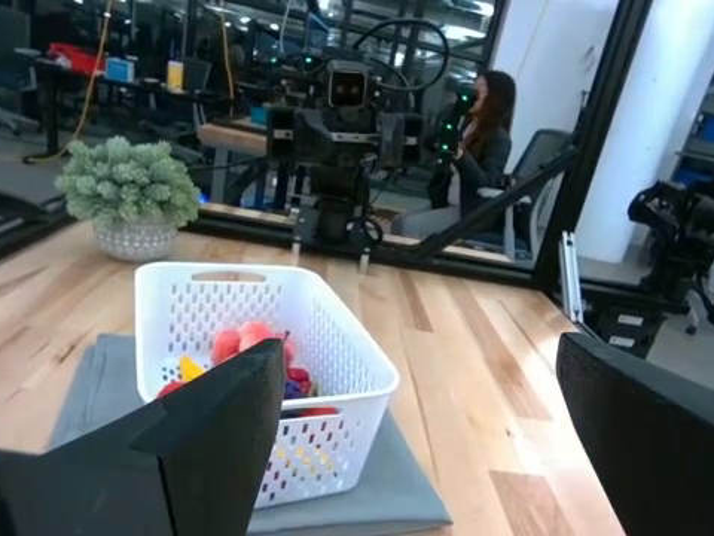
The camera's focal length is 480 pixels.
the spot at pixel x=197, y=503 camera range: 2.7 inches
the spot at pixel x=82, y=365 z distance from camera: 15.5 inches
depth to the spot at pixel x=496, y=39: 172.2 inches
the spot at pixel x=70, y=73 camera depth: 165.2 inches
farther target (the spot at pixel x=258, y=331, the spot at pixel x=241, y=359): the spot at pixel x=258, y=331
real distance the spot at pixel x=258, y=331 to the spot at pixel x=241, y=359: 12.5 inches
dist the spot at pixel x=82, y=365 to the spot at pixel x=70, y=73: 186.5 inches
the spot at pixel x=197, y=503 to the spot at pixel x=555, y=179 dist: 30.7 inches
